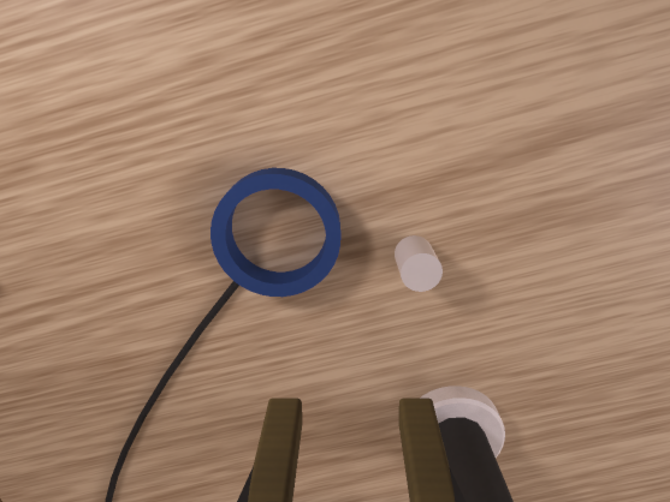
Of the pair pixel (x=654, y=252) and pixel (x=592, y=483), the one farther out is pixel (x=592, y=483).
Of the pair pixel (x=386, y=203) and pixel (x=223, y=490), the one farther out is pixel (x=223, y=490).
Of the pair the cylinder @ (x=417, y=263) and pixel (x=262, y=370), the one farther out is pixel (x=262, y=370).
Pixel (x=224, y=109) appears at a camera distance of 35.1cm.
